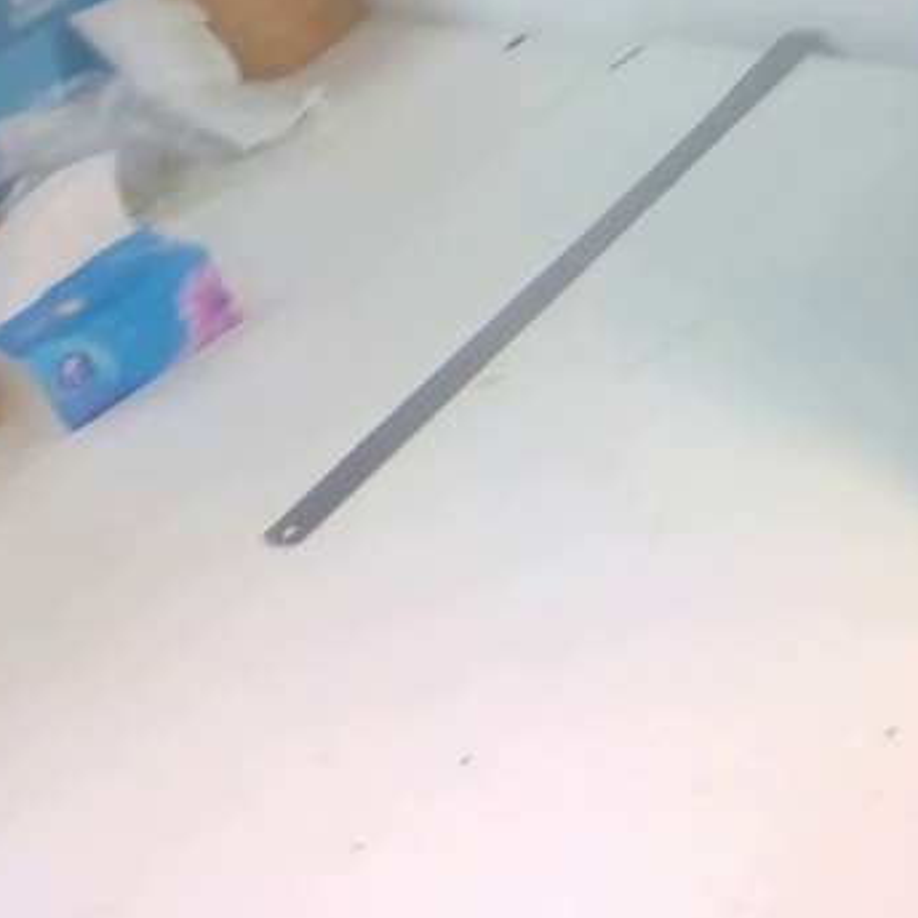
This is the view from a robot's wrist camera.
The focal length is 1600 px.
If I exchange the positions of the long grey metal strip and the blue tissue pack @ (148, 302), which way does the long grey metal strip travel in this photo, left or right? Left.
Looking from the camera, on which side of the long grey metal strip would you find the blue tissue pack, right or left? Left.
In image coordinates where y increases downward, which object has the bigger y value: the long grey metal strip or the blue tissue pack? The blue tissue pack.
